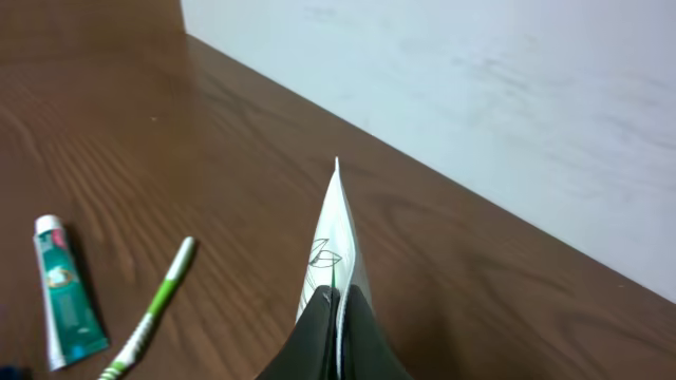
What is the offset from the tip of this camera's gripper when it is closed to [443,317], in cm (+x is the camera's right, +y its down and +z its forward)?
(9.5, 7.9, 20.5)

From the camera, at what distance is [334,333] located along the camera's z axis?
0.236 ft

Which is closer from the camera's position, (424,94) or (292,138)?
(424,94)

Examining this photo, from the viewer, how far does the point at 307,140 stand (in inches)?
18.71

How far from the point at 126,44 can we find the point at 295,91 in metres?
0.36

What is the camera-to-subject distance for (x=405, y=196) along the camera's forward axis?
412mm

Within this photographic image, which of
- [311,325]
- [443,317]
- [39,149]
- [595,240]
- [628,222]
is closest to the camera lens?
[311,325]

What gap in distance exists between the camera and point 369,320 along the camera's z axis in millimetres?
72

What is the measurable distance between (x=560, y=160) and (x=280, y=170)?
0.31 metres

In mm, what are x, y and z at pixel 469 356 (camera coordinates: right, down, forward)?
(109, 137, 277)

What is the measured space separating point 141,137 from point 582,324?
531 millimetres

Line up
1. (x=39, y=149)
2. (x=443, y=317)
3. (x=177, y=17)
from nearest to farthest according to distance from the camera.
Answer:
1. (x=443, y=317)
2. (x=39, y=149)
3. (x=177, y=17)

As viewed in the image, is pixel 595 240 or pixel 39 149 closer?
pixel 595 240

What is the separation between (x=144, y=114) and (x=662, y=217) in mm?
609

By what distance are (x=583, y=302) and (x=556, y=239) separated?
79 mm

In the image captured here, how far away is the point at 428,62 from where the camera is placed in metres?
0.39

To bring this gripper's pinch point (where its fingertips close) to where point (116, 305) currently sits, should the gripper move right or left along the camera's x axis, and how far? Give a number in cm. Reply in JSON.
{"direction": "left", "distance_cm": 17.8}

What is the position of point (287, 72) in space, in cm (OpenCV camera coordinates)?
(-7.8, -19.2, 56.6)

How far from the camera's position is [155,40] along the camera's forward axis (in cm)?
67.9

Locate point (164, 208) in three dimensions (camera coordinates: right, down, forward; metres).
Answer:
(-0.180, 0.021, 0.359)

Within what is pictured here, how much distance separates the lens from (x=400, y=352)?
0.27 m

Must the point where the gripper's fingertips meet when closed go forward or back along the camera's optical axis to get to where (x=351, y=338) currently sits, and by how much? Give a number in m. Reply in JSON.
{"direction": "back", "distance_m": 0.030}

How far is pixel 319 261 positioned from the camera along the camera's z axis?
93 millimetres

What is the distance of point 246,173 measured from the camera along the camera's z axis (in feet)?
1.36

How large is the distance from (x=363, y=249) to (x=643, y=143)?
263mm

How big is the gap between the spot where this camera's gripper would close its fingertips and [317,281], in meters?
0.01

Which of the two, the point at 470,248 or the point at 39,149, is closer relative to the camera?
the point at 470,248
